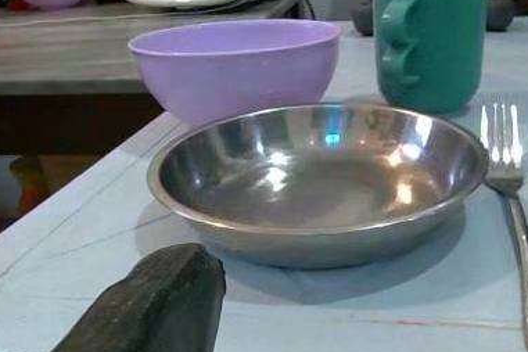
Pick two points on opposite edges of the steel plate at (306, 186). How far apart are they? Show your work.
Actual span ≈ 14.2 cm
Endpoints: (158, 201), (486, 170)
Apparent span = √((486 − 158)² + (201 − 170)²) = 329 px
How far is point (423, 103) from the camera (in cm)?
39.8
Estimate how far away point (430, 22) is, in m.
0.367
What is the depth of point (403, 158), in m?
0.315
